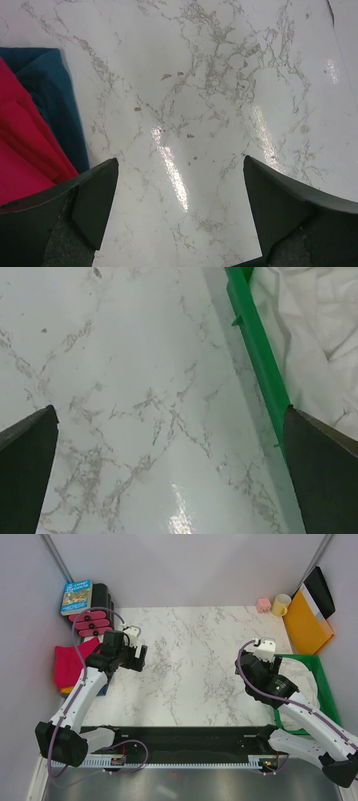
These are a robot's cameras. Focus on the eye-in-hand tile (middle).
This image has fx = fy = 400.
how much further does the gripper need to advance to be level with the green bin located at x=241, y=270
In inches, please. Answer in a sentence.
That'd be 8.5 inches.
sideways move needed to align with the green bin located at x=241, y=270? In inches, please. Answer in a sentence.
I'd say 2.5 inches right.
